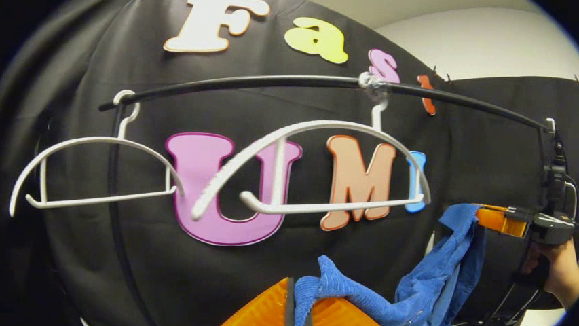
**How do pixel [449, 155] and pixel [173, 94] compare, which is closer to the camera?**
pixel [173, 94]

**Which is closer to the camera if you compare the black rail at [269, 81] and pixel [286, 20]?**
the black rail at [269, 81]

**From where this photo was taken, how far away is pixel [184, 156]?**
45.6 centimetres

**Is pixel [253, 39] less than 30 centimetres from the camera? Reply YES or NO.**
NO

**farther from camera: pixel [147, 291] or pixel [423, 164]?**
pixel [423, 164]

**What is the distance between the black rail at [269, 81] and pixel [147, 291], measured point to point?**
60.8 centimetres

